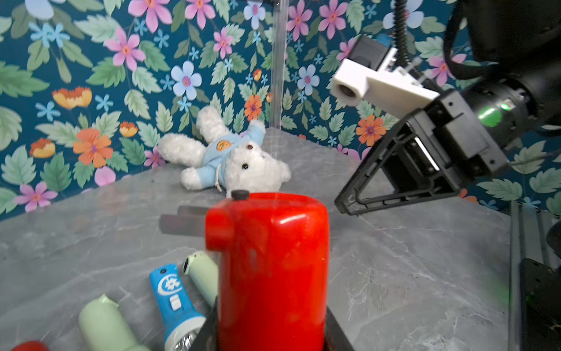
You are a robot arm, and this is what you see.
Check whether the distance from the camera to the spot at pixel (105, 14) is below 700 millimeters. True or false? True.
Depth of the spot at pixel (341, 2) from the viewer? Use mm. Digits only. 644
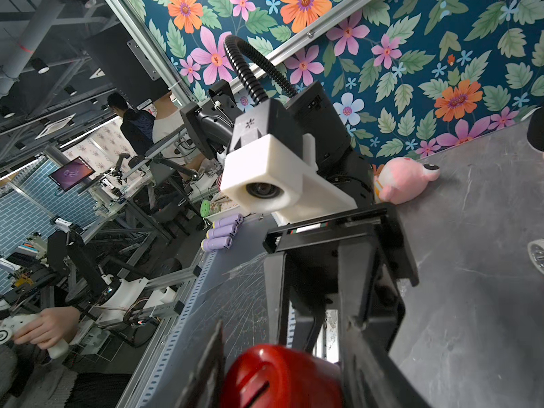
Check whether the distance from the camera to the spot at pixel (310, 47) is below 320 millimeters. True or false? False.
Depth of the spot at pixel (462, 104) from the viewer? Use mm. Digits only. 544
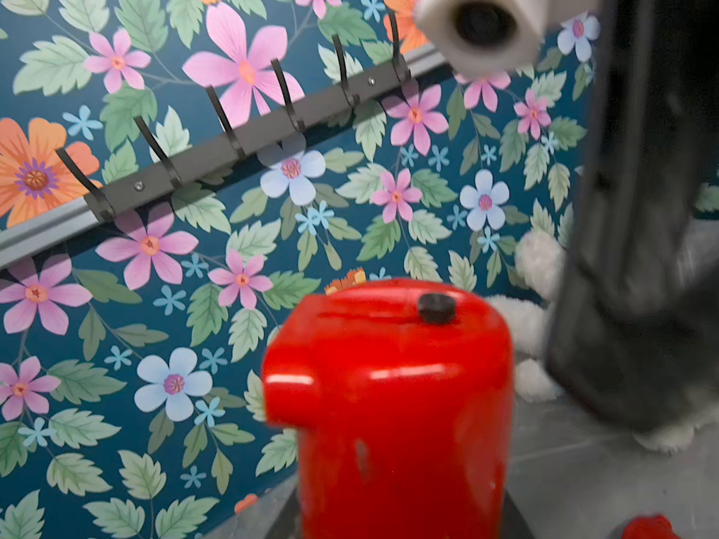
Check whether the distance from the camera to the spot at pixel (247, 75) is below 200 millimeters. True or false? False.
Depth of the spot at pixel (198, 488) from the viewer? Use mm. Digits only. 562
